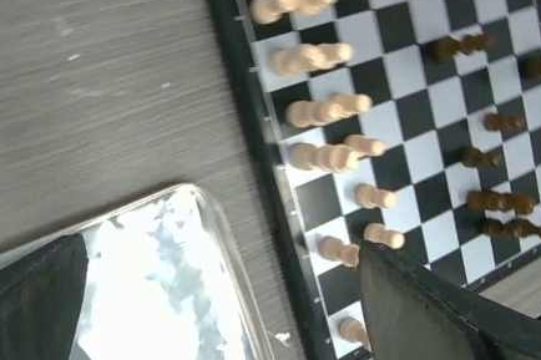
> Looking at the image, is the silver tray located at (x=162, y=319) situated on the gripper's left or right?
Left, no doubt.
> How much more forward travel do the fingers need to be level with the silver tray located at (x=162, y=319)?
It's 7 centimetres.
